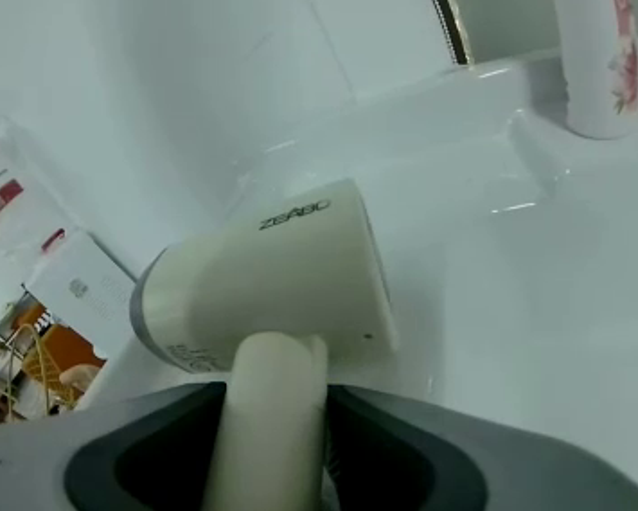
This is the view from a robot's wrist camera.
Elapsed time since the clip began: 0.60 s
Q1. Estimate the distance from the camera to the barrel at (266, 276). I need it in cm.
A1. 8.7

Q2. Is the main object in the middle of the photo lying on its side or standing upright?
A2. Lying on its side

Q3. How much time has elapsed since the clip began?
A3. 0.60 s

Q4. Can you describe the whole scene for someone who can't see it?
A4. A gripper with dark pads holds a cream hair dryer marked with dark lettering against a glossy white surface. A white container with a pink floral design stands at the upper right. White packaging and a jumble of orange, brown and gold-colored items are at the left edge.

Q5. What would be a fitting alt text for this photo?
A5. A gripper holds a cream-colored hair dryer by its handle over a glossy white surface.

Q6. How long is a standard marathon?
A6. A standard marathon is 42.195 kilometers long, or about 26.2 miles.

